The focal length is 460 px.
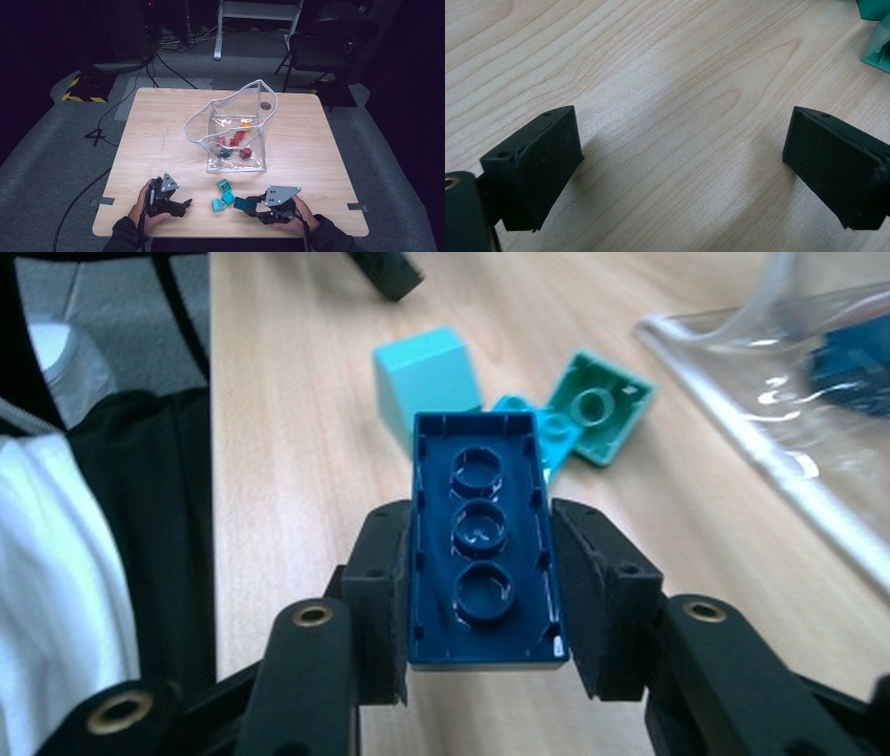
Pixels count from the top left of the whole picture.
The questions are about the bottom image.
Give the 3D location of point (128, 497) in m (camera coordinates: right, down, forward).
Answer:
(-0.156, -0.004, 0.225)

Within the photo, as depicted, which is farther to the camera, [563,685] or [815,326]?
[815,326]

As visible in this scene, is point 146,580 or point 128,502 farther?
point 128,502

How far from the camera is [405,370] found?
159 mm

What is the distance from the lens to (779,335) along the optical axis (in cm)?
21.8

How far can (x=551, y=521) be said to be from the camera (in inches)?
3.67

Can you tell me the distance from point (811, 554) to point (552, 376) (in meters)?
0.118

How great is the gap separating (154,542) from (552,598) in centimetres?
20.3

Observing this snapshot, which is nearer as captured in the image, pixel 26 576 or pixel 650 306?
pixel 26 576

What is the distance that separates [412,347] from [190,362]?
1218 mm

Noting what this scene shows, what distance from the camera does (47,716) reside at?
145mm

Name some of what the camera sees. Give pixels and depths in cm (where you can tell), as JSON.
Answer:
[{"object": "table", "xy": [305, 442], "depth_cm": 17.8}, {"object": "dark blue brick", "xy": [484, 536], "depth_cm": 9.2}, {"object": "clear bag", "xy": [775, 387]}]

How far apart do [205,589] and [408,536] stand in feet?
0.532

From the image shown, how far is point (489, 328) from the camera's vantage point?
225 millimetres

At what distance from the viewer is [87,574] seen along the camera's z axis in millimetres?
181

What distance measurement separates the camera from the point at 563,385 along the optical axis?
0.561 ft

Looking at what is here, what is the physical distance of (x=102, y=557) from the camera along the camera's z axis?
0.638 feet

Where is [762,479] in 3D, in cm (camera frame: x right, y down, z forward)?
(12.3, -0.9, 17.5)
